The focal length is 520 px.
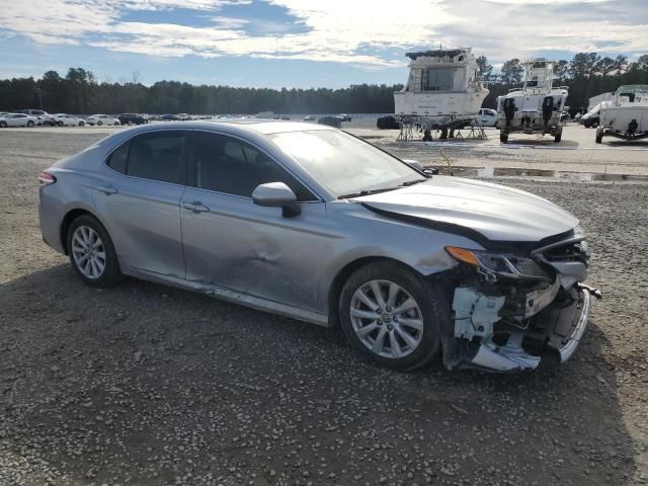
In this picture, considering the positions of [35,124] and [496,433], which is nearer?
[496,433]

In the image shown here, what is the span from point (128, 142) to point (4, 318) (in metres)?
1.82

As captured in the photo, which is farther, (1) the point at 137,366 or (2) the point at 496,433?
(1) the point at 137,366

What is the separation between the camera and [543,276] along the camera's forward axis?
312 centimetres

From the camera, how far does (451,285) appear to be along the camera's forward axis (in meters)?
3.15

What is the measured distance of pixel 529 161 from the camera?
15555 mm

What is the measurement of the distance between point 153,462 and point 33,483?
544mm

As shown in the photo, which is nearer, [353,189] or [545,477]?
[545,477]

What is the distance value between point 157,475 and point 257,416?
2.07ft

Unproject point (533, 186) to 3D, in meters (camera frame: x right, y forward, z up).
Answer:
(4.12, 10.24, 1.11)

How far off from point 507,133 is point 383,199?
22.8 metres

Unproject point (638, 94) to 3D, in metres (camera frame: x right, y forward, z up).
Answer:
(13.90, 22.97, 6.56)

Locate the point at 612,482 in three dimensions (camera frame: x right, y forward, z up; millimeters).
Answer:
(1332, 2402, -1107)

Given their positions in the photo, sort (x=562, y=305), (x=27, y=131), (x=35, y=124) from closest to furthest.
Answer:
(x=562, y=305)
(x=27, y=131)
(x=35, y=124)

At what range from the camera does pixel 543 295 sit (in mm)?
3254

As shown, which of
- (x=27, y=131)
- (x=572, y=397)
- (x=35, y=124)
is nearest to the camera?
(x=572, y=397)

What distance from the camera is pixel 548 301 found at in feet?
11.1

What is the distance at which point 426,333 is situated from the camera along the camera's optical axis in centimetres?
320

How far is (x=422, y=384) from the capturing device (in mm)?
3236

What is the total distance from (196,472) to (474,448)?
4.56 feet

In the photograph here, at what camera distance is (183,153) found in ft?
14.2

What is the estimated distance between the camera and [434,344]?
3.19m

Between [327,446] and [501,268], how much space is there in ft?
4.58
